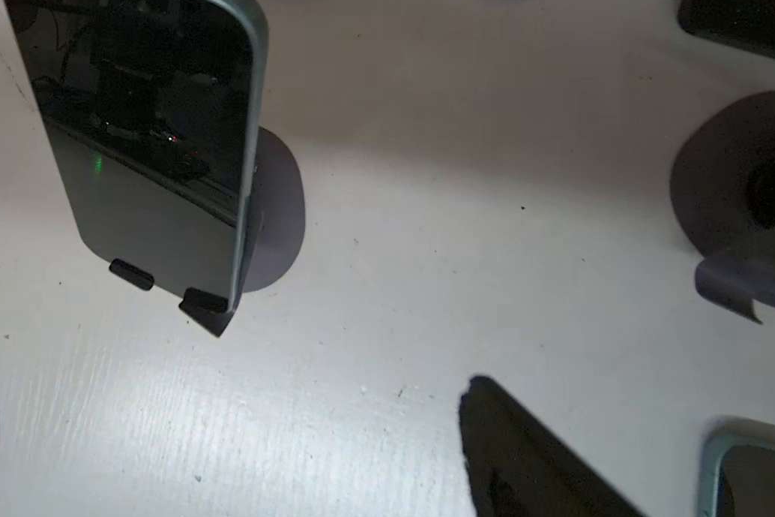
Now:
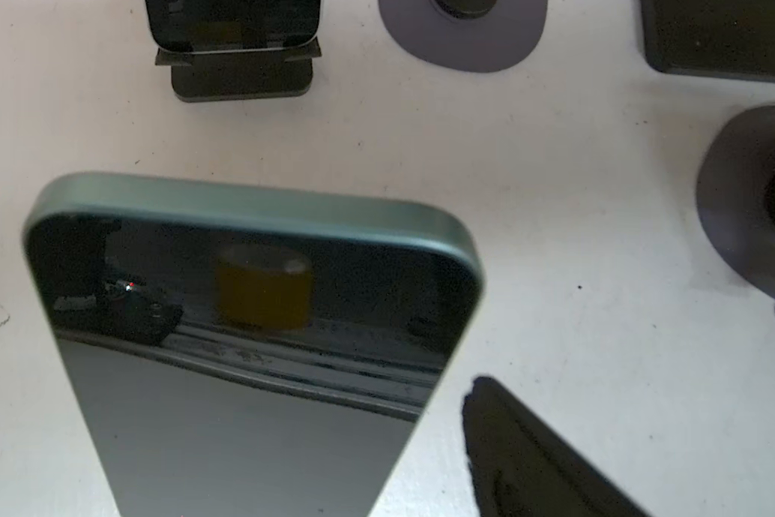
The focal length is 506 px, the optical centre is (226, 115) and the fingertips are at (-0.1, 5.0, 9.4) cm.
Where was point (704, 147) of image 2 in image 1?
[704, 117]
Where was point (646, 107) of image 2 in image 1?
[656, 64]
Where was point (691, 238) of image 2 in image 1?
[654, 199]
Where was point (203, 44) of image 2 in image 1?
out of view
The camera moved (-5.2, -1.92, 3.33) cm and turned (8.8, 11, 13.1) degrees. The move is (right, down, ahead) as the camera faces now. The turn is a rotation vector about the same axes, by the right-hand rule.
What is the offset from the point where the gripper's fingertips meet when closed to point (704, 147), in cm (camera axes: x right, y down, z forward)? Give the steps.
Same point in image 1: (704, 117)
Lens distortion: small
Without the rotation = (704, 117) rotated by (-8.8, -11, -13.1) degrees = (545, 105)
Parallax in x = 545 - 704 = -159 px
Pixels from centre = 545 - 226 = 319 px
Depth = (focal length * move right - pixels from centre * move ahead) / parallax = (506 * (-5.2) - 319 * 3.33) / (-159) = (-2631.2 - 1062.27) / (-159) = -3693.47 / (-159) = 23.2 cm
Right of the camera = (x - centre x) * depth / focal length = (704 - 226) * 23.2 / 506 = 21.9 cm
Down from the camera = (y - centre y) * depth / focal length = (147 - 115) * 23.2 / 506 = 1.5 cm
Offset = (right, down, depth) - fingertips = (21.9, 1.5, 23.2) - (-0.1, 5.0, 9.4) = (22.0, -3.5, 13.8) cm
Is that point where the fingertips would close? no
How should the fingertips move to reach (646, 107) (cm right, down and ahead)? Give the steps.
Same point in image 1: (656, 64)
Lens distortion: small
Without the rotation = (656, 64) rotated by (-8.8, -11, -13.1) degrees = (496, 70)
Parallax in x = 496 - 646 = -150 px
Pixels from centre = 496 - 226 = 270 px
Depth = (focal length * move right - pixels from centre * move ahead) / parallax = (506 * (-5.2) - 270 * 3.33) / (-150) = (-2631.2 - 899.1) / (-150) = -3530.3 / (-150) = 23.5 cm
Right of the camera = (x - centre x) * depth / focal length = (646 - 226) * 23.5 / 506 = 19.5 cm
Down from the camera = (y - centre y) * depth / focal length = (107 - 115) * 23.5 / 506 = -0.4 cm
Offset = (right, down, depth) - fingertips = (19.5, -0.4, 23.5) - (-0.1, 5.0, 9.4) = (19.6, -5.4, 14.1) cm
Is that point where the fingertips would close? no
